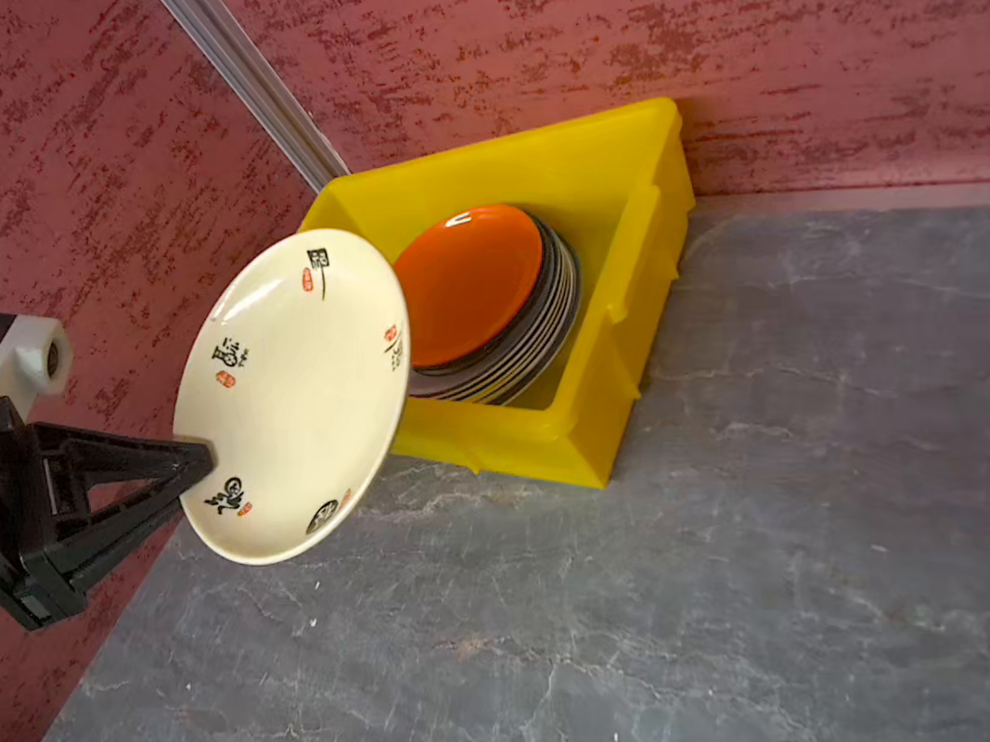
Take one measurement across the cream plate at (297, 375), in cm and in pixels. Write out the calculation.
Real size ≈ 15.3 cm
Edges: (236, 561), (346, 232)
Size in pixels = √((346 - 236)² + (561 - 232)²) = 347 px
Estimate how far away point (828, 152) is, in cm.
42.9
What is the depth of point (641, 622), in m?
0.355
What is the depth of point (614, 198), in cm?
48.3
